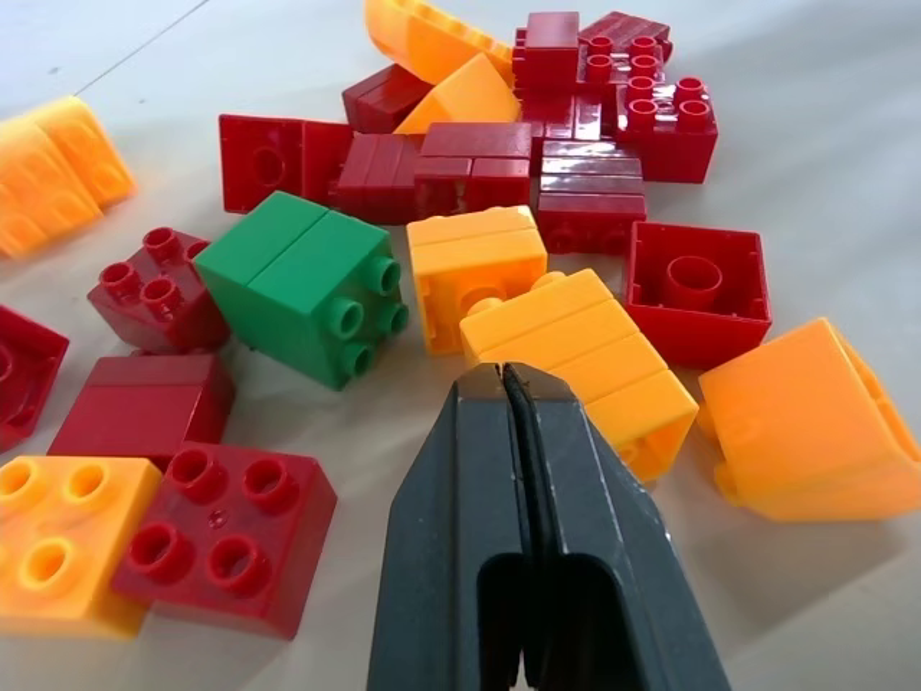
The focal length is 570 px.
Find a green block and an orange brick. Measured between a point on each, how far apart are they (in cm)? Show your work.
Green block: pixel (302, 277), depth ≈ 13.0 cm
Orange brick: pixel (468, 258), depth ≈ 13.2 cm
Gap across the image ≈ 3.8 cm
Depth gap = 13.2 − 13.0 = 0.2 cm
Total distance = √(gap across the image² + depth gap²) = √(3.8² + 0.2²) = 3.8 cm
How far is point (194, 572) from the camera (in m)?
0.102
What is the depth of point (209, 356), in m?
0.137
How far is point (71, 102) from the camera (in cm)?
18.2
